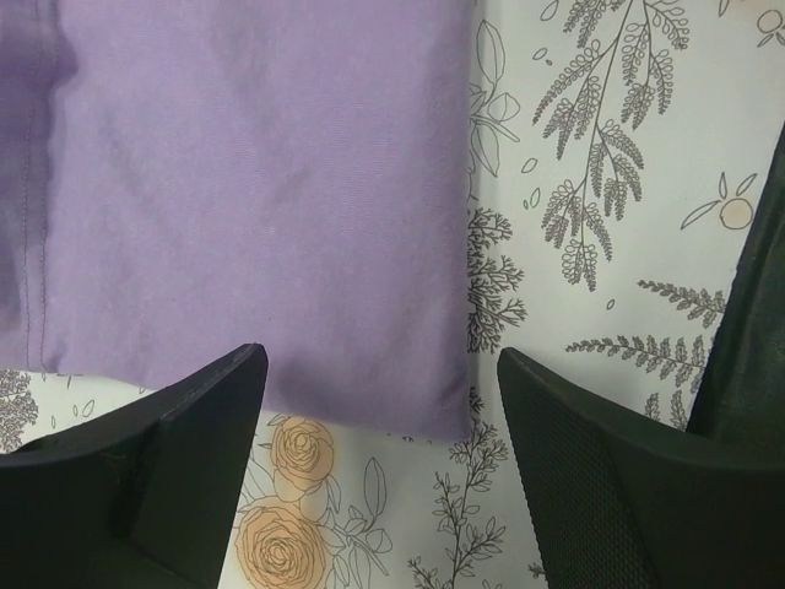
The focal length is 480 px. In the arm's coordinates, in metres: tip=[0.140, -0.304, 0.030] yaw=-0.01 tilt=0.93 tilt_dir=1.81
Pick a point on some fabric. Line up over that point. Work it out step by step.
Fabric: pixel (249, 147)
Going straight down, the gripper lands at: (378, 357)
Offset right in the image ≈ -0.048 m
Offset up in the image ≈ 0.070 m
Image right, in the arm's axes = (cos(yaw), sin(yaw)) = (cos(-0.01), sin(-0.01)) = (1.000, -0.010)
Image up, in the arm's axes = (-sin(yaw), cos(yaw)) = (0.010, 1.000)
Move = offset right × image right + offset up × image up = -0.048 × (1.000, -0.010) + 0.070 × (0.010, 1.000) = (-0.047, 0.070) m
Goal = tip + move = (0.140, -0.304) + (-0.047, 0.070) = (0.093, -0.234) m
Distance to move = √((-0.047)² + 0.070²) = 0.084 m
Lined up before moving (within 0.02 m)? 0.084 ≥ 0.02, so no
